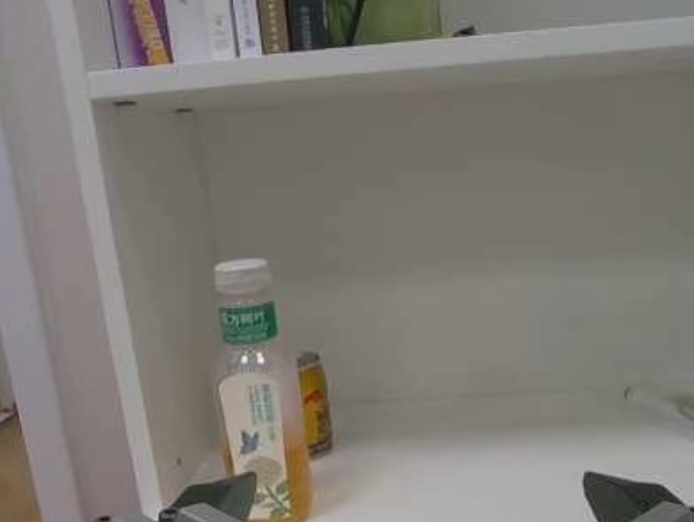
Query: Please verify whether the lens is less than 20 inches from the spot at pixel (x=575, y=382).
(A) No
(B) Yes
Result: (A)
Query: Could you estimate how far the juice bottle at (x=260, y=424) is from the camera?
(A) 57.2 inches
(B) 33.8 inches
(C) 96.7 inches
(D) 20.0 inches
Result: (D)
Query: Which one is closer up, the spot at pixel (x=61, y=132) or the spot at pixel (x=61, y=34)?
(A) the spot at pixel (x=61, y=132)
(B) the spot at pixel (x=61, y=34)
Result: (B)
Query: Of the spot at pixel (x=82, y=98) and the spot at pixel (x=84, y=462), which has the smaller depth?
(A) the spot at pixel (x=84, y=462)
(B) the spot at pixel (x=82, y=98)
Result: (B)
Query: I want to know how far the spot at pixel (x=502, y=483) is from the camera.
(A) 22.0 inches
(B) 32.0 inches
(C) 46.4 inches
Result: (A)
Query: Let me know the depth of the spot at pixel (x=335, y=303).
(A) 10.5 inches
(B) 17.7 inches
(C) 6.2 inches
(D) 29.9 inches
Result: (D)
